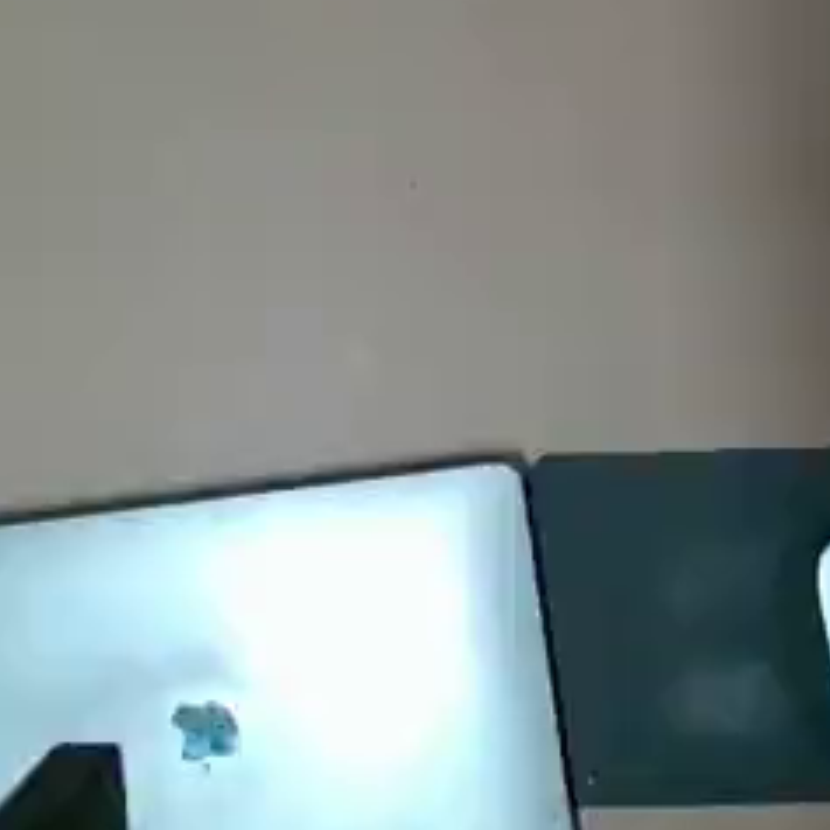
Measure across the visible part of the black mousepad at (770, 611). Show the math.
Physical size ≈ 15.9 cm
Endpoints: (766, 453), (776, 800)
Size in the image = √((776 − 766)² + (800 − 453)²) = 347 px
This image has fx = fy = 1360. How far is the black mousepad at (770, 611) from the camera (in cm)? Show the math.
Distance = focal length × physical size ÷ size in the image = 1360 × 15.9 ÷ 347 = 62.3 cm
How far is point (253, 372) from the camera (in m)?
0.592
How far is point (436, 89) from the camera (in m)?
0.579
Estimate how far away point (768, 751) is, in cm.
61.0
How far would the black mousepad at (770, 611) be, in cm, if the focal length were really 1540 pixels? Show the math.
Distance = focal length × physical size ÷ size in the image = 1540 × 15.9 ÷ 347 = 70.6 cm
